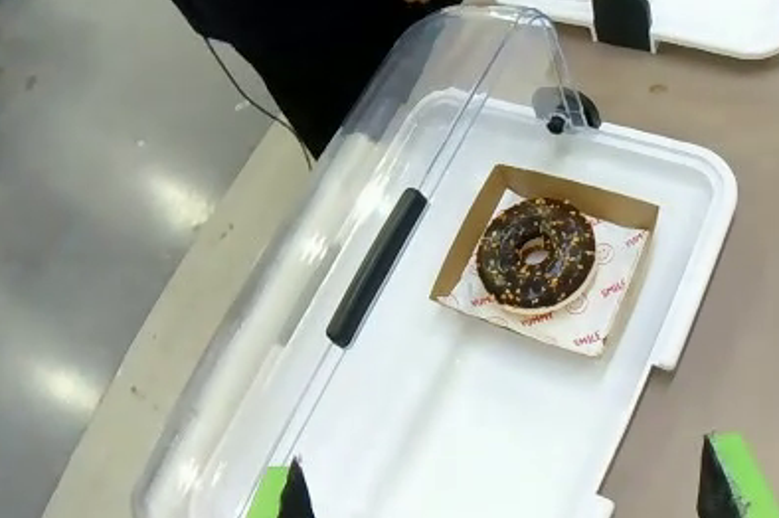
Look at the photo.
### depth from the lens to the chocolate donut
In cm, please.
Maybe 54.6 centimeters.

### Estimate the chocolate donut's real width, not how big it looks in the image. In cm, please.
It measures about 9.0 centimeters.

